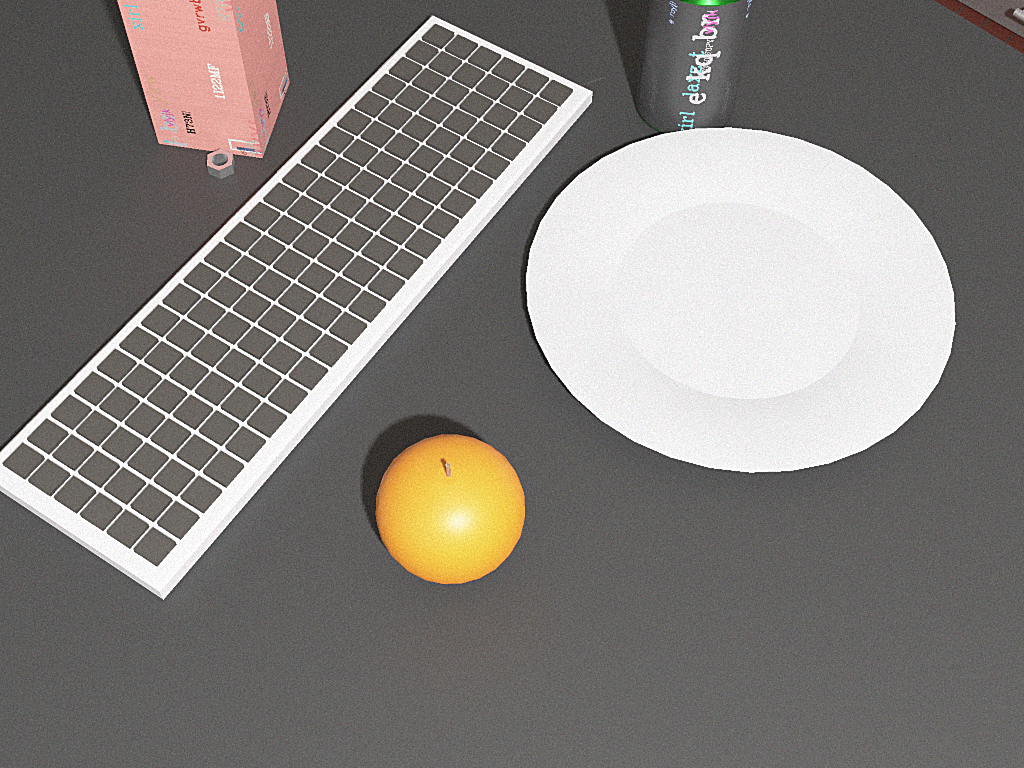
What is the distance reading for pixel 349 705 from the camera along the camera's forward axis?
2.400 feet

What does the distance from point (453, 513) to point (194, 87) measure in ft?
1.130

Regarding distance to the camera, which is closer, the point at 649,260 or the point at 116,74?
the point at 649,260

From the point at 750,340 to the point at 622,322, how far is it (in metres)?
0.077

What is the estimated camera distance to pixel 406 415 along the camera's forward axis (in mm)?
826

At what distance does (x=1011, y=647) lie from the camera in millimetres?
752

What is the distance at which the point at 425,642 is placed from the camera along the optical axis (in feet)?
2.463

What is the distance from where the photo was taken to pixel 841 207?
0.900 meters

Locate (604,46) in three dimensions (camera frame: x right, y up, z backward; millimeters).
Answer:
(64, 234, -991)

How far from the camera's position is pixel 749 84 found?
97.2 centimetres

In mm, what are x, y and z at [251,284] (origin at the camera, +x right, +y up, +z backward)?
(-156, 60, -858)

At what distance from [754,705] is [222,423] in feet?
1.074

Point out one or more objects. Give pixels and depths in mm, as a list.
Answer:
- keyboard (285, 305): 848 mm

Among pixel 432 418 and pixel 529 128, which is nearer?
pixel 432 418

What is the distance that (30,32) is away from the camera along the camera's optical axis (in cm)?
99.3

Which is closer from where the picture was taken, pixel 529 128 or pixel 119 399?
pixel 119 399

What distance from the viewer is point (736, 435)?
31.80 inches

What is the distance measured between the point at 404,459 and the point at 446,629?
0.095m
